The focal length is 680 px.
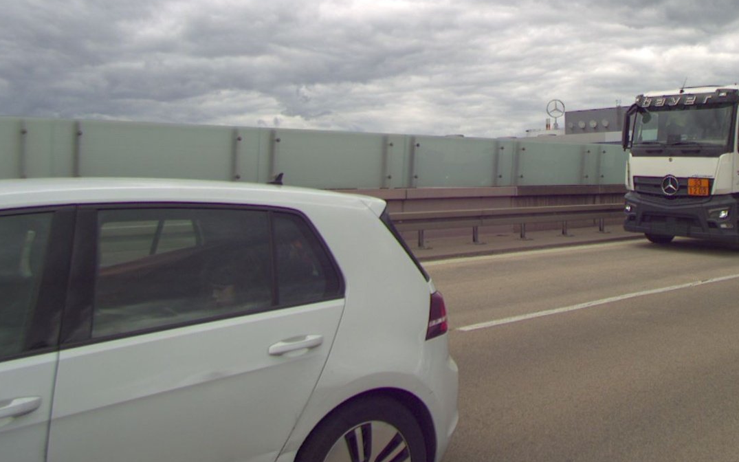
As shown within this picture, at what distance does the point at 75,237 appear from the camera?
2.24 m

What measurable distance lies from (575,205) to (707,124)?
3.26 metres

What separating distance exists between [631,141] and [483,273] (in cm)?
579

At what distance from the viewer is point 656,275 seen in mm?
9193

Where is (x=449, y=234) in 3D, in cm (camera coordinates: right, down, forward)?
(168, 8, 1395)

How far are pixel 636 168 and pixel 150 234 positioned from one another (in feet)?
39.2

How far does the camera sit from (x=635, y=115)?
43.6ft

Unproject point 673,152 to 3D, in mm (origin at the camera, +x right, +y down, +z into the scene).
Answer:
(5639, -1361, 12043)

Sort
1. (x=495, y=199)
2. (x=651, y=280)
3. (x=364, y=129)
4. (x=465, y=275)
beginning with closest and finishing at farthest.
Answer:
(x=651, y=280) → (x=465, y=275) → (x=364, y=129) → (x=495, y=199)

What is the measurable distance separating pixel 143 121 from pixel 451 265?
5.00m

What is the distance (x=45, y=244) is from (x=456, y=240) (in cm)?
1136

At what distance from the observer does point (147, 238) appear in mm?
2645

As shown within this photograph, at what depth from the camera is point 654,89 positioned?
1274 cm

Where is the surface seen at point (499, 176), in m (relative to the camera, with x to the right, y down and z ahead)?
(2.85, -1.14, 14.65)

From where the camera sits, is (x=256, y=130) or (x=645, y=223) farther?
(x=645, y=223)

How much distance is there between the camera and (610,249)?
12.3 m

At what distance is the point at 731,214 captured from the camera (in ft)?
37.0

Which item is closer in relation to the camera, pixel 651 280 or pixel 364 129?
pixel 651 280

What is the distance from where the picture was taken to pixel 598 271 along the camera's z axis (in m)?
9.57

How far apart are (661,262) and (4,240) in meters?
10.1

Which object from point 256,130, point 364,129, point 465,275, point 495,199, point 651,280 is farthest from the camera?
point 495,199

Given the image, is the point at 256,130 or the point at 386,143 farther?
the point at 386,143

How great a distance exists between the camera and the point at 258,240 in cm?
348
